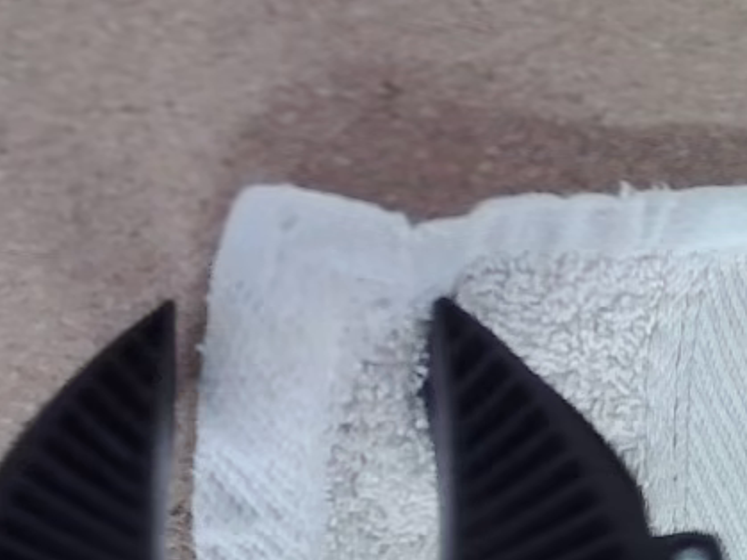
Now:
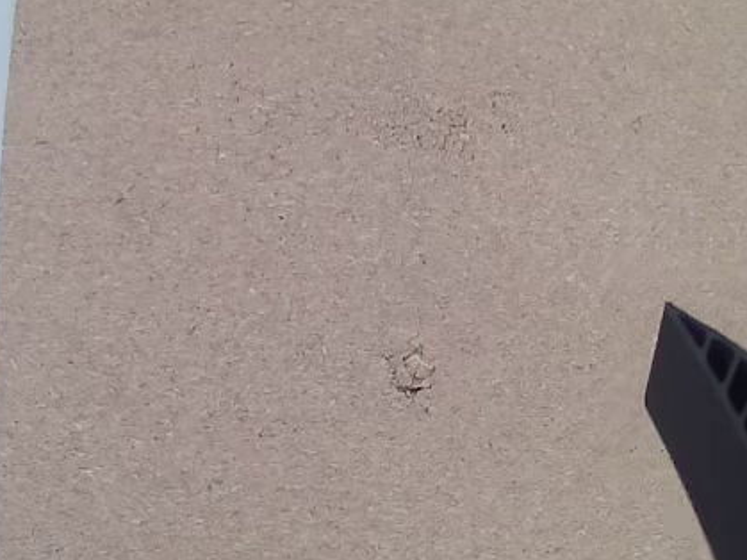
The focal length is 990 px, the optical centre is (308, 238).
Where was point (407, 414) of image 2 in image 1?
out of view
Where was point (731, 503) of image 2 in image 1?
on the gripper
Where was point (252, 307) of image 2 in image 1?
out of view
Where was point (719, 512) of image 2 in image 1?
on the gripper
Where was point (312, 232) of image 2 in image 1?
out of view
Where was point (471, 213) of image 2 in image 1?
out of view
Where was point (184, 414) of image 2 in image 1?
out of view
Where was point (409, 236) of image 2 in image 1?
out of view
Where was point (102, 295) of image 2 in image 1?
out of view
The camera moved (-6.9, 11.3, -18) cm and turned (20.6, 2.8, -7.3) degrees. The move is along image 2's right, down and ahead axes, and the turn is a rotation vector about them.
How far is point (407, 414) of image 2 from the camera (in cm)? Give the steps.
Match in image 1: out of view, so can't triangulate
Depth by eye ≈ 27.4 cm
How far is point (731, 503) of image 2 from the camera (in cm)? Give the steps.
Match in image 1: it moves with the camera, so can't triangulate
Depth by eye ≈ 10.5 cm
